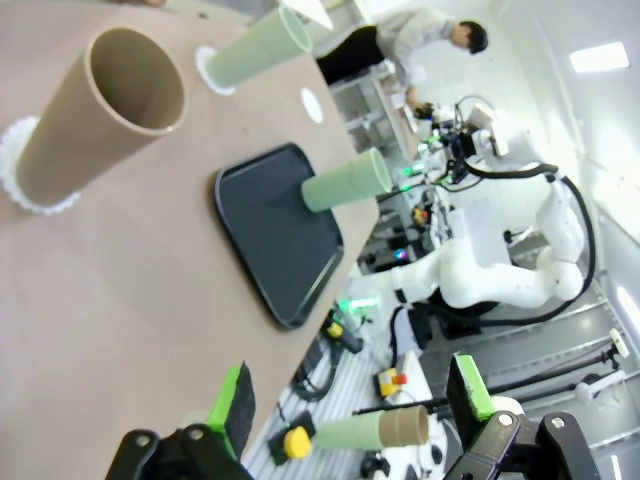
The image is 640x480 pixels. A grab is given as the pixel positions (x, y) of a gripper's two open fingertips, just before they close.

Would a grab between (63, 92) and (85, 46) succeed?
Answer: No

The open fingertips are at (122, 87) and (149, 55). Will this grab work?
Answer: Yes

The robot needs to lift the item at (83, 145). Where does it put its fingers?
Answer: [[51, 82], [151, 160]]

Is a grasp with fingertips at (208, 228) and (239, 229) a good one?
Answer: Yes

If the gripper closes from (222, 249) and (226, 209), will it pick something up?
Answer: No

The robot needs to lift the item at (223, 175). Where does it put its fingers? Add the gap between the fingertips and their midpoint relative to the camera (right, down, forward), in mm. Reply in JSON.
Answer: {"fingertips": [[232, 270], [249, 252]], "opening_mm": 52, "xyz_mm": [-105, 19, 489]}

